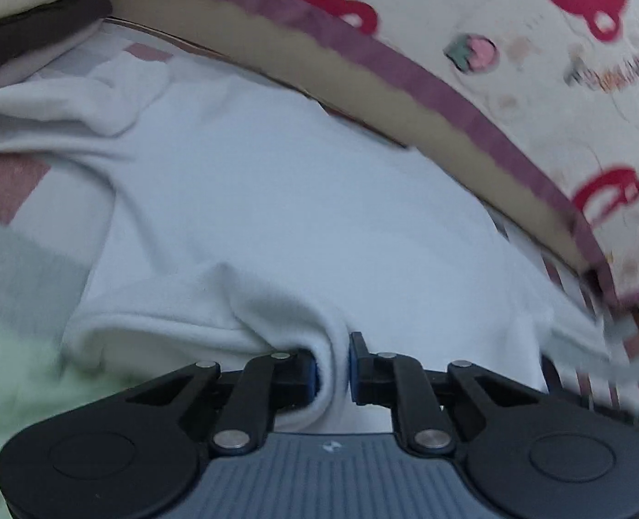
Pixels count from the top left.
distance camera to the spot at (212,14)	36.7 centimeters
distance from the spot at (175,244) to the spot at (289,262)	9.1 centimeters
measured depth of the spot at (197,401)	7.6 centimeters
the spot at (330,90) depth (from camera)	44.7 centimeters
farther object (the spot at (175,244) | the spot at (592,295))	The spot at (592,295)
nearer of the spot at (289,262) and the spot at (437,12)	The spot at (289,262)
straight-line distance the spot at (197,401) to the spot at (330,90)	46.5 centimeters
